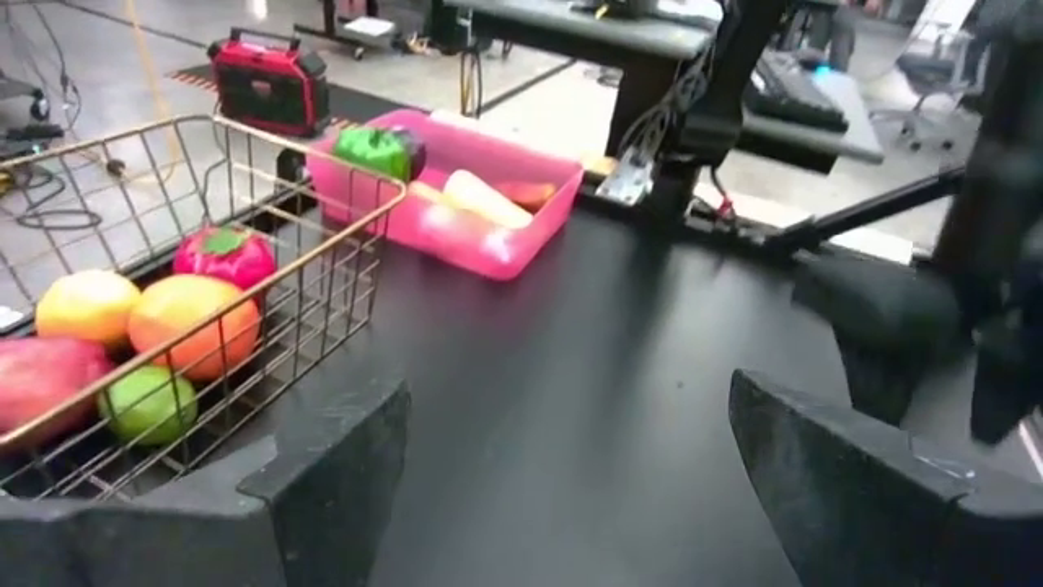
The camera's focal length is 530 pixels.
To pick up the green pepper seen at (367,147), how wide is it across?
Somewhere near 75 millimetres.
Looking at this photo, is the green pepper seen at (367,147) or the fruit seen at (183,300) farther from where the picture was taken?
Probably the green pepper.
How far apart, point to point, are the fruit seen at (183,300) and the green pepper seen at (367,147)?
Just about 263 millimetres.
